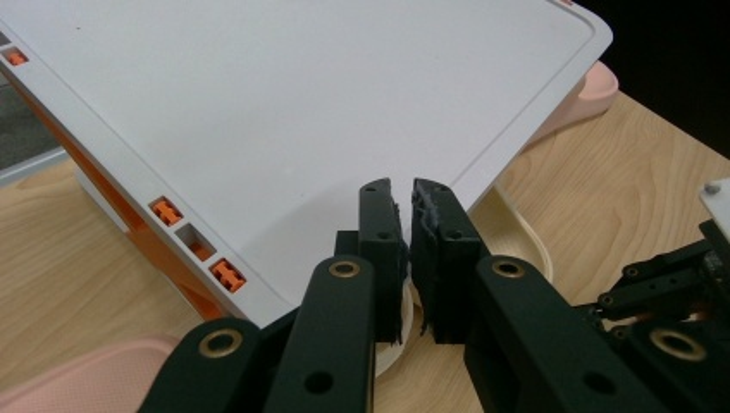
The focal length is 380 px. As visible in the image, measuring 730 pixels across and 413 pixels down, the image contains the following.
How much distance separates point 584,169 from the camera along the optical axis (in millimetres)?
393

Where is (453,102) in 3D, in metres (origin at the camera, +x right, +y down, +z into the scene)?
(0.039, -0.046, 0.165)

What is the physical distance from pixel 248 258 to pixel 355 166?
5.3 centimetres

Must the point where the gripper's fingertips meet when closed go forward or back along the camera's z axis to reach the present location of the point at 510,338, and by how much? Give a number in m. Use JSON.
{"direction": "back", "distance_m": 0.052}

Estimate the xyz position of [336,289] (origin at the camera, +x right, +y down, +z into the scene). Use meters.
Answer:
(-0.005, 0.015, 0.068)

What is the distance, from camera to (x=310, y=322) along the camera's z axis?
0.197ft

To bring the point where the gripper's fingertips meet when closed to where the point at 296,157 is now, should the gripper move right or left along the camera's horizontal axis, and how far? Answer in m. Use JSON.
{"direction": "left", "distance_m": 0.034}

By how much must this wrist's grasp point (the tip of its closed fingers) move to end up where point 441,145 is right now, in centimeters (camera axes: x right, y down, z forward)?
(2.0, -2.6, 3.7)

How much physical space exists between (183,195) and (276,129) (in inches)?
1.73

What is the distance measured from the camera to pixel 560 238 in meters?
0.338

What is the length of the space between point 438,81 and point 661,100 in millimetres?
786

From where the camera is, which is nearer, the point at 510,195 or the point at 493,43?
the point at 493,43

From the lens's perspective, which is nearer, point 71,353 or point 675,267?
point 675,267

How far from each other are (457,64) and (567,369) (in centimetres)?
15.6

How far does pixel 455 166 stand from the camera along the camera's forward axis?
142 mm

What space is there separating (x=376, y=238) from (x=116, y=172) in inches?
3.32

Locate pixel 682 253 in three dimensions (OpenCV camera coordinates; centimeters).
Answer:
(16.8, 2.5, 19.6)

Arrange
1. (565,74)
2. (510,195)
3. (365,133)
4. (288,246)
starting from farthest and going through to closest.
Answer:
(510,195) > (565,74) > (365,133) > (288,246)

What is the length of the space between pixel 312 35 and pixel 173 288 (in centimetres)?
19.3

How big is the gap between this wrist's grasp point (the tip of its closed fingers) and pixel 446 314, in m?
0.037

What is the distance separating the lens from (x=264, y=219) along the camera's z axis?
115 mm

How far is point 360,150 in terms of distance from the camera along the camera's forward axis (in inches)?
5.57

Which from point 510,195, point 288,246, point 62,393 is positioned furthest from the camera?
point 510,195

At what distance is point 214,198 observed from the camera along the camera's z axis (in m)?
0.116

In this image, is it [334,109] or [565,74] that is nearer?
[334,109]

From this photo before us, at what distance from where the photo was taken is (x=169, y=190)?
0.362ft

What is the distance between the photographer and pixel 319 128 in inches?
5.74
